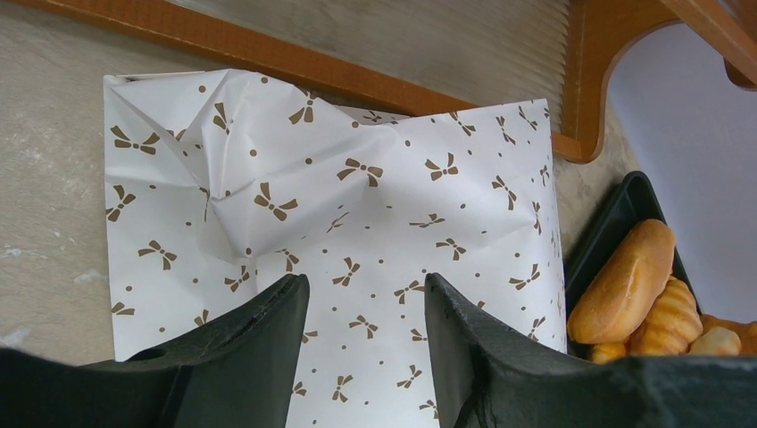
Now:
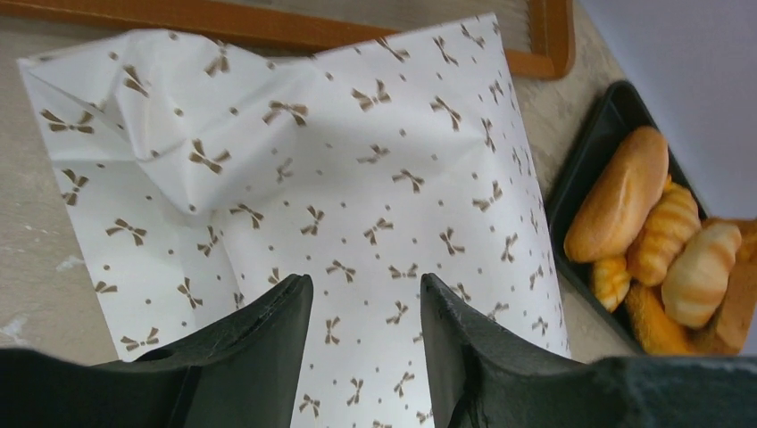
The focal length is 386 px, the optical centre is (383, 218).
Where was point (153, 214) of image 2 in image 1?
[188, 240]
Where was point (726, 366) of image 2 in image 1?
on the gripper
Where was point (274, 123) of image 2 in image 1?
[347, 179]
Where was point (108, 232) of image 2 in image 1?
[140, 252]
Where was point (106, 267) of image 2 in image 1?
[128, 288]
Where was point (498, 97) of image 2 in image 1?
[545, 180]
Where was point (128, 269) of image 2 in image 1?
[150, 293]
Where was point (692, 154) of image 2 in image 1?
[692, 250]
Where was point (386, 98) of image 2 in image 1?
[455, 171]
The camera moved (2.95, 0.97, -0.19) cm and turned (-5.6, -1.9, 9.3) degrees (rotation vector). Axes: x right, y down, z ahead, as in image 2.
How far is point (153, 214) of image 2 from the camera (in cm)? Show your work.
In image 1: (188, 240)
Lens distortion: small
Without the rotation = (188, 240) rotated by (5.6, 1.9, -9.3) degrees = (208, 232)
Shift in x = 208 - 153 = 55 px
Pixels from centre = 208 - 383 = -175 px
Depth = (focal length · move right - pixels from centre · move ahead) / shift = (386 · 2.95 - (-175) · (-0.19)) / 55 = (1138.7 - 33.25) / 55 = 1105.45 / 55 = 20.1 cm
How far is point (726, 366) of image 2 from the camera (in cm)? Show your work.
In image 1: it moves with the camera, so can't triangulate
Estimated depth ≈ 3.3 cm
